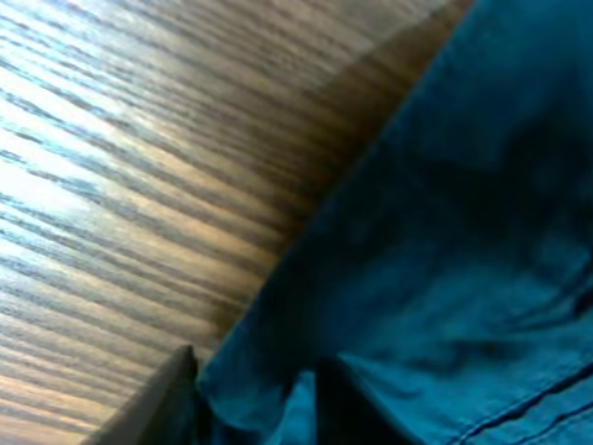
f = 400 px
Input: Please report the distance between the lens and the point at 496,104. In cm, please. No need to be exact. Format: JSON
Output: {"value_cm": 8}
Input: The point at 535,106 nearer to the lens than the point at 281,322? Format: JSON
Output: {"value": true}
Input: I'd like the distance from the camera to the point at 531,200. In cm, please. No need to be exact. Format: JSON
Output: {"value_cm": 9}
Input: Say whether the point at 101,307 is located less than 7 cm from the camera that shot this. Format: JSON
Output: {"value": false}
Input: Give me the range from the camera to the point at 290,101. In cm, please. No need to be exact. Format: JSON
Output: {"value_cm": 7}
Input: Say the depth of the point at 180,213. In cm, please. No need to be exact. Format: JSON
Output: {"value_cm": 8}
